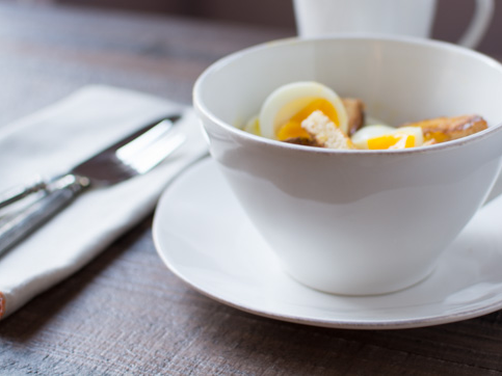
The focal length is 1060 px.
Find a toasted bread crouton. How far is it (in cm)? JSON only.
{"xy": [450, 127], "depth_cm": 45.1}
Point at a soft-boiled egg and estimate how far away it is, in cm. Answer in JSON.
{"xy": [298, 109], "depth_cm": 47.3}
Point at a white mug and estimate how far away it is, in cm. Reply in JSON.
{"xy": [371, 186], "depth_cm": 38.9}
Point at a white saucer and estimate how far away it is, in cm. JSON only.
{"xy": [443, 297], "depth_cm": 41.9}
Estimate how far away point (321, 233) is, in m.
0.407
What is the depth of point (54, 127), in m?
0.575
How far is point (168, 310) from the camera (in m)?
0.431
